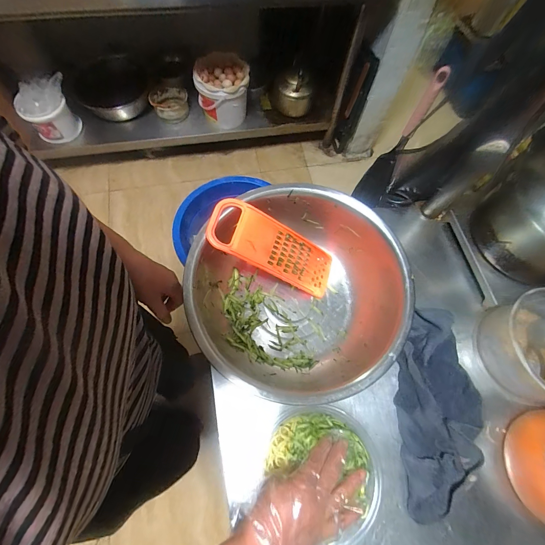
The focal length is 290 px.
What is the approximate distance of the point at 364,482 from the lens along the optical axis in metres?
0.377

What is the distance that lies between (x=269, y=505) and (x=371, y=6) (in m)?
1.485

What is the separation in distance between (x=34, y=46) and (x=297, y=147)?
1.536 metres

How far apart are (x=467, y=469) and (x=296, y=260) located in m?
0.408

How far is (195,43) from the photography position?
4.458 feet

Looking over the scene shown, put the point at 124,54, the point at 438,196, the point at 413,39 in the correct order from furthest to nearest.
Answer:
the point at 124,54, the point at 413,39, the point at 438,196

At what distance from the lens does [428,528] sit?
1.385ft

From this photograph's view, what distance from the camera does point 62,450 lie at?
197mm

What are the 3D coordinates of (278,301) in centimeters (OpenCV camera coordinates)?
(1.1, 5.4, 54.0)

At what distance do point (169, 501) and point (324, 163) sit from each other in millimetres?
1823

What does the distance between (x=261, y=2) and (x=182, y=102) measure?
0.734 m

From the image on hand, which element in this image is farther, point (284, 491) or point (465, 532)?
point (465, 532)

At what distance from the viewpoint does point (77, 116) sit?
1.465 metres

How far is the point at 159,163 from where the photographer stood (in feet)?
5.493

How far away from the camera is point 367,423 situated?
1.537ft

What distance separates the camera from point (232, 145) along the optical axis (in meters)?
1.650

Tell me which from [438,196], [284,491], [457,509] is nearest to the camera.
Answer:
[284,491]

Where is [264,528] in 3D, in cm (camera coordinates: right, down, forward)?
(-0.8, 26.6, 30.3)

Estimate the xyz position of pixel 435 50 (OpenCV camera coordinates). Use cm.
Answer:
(110.9, -151.2, 198.6)

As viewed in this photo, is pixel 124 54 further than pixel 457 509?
Yes

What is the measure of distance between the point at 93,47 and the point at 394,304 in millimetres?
2016

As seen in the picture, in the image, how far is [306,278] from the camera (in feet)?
1.714

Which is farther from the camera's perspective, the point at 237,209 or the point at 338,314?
the point at 338,314
